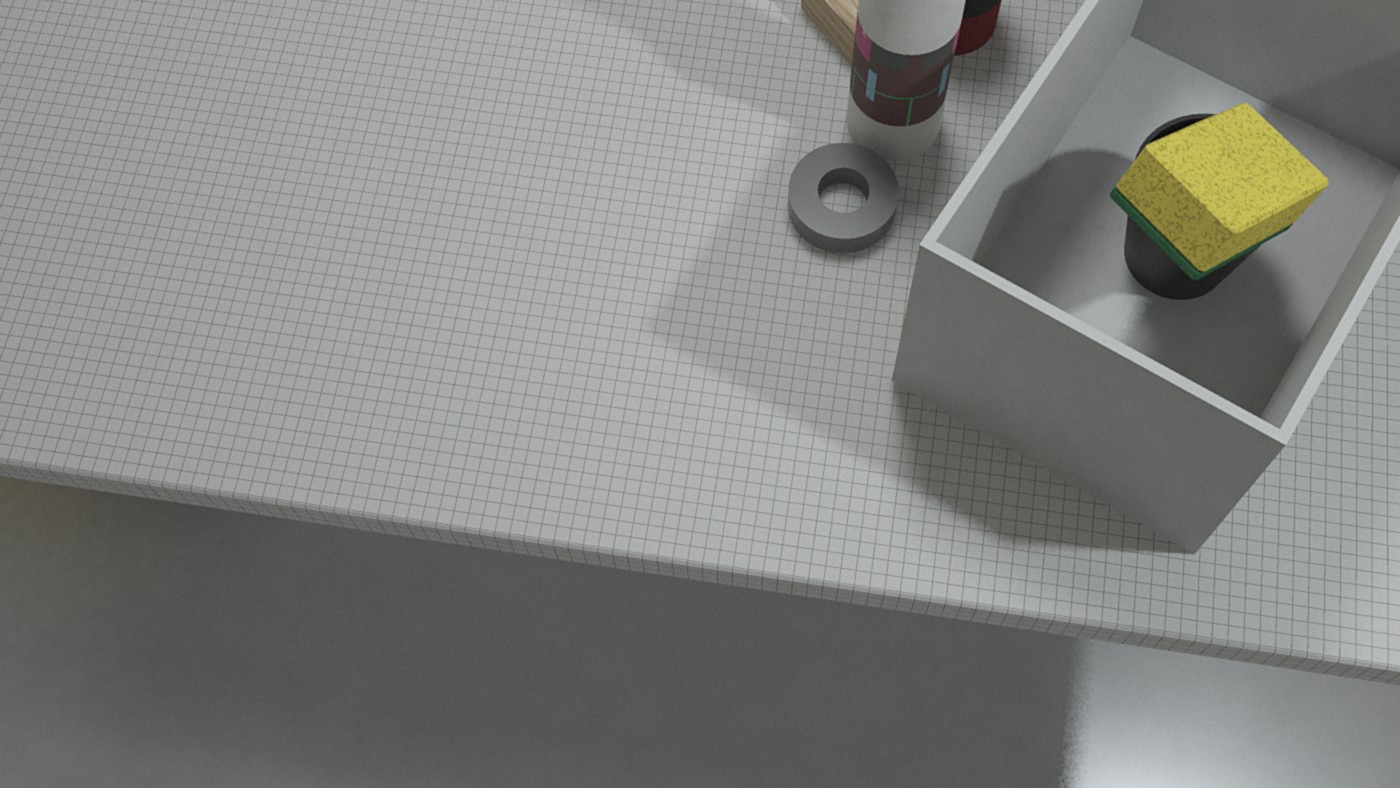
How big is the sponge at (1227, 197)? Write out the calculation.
Real size ≈ 8.0 cm
Opposite edges: (1166, 136), (1269, 238)
Apparent size = √((1269 - 1166)² + (238 - 136)²) = 145 px
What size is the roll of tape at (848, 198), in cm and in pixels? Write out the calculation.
Real size ≈ 6.7 cm
Opposite edges: (788, 198), (897, 198)
Apparent size = 897 - 788 = 109 px
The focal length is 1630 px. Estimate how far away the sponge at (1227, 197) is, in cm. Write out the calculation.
Depth = focal length · real size / apparent size = 1630 · 8.0 / 145 = 89.9 cm
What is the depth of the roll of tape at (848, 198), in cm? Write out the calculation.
Depth = focal length · real size / apparent size = 1630 · 6.7 / 109 = 100.2 cm
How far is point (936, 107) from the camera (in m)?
0.997
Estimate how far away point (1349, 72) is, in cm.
97.9
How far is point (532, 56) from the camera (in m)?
1.074
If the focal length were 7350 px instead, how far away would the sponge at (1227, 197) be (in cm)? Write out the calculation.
Depth = focal length · real size / apparent size = 7350 · 8.0 / 145 = 405.5 cm
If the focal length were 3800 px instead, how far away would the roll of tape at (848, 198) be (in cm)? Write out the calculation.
Depth = focal length · real size / apparent size = 3800 · 6.7 / 109 = 233.6 cm
